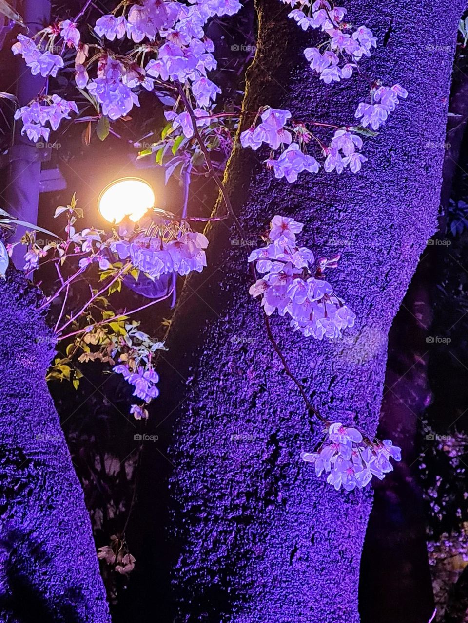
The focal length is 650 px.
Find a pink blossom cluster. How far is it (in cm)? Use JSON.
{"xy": [298, 284], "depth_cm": 60.4}
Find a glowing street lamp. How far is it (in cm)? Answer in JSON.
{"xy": [126, 199], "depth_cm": 129.0}
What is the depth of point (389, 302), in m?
0.64
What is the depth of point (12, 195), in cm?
122.3
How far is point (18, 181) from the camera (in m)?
1.26
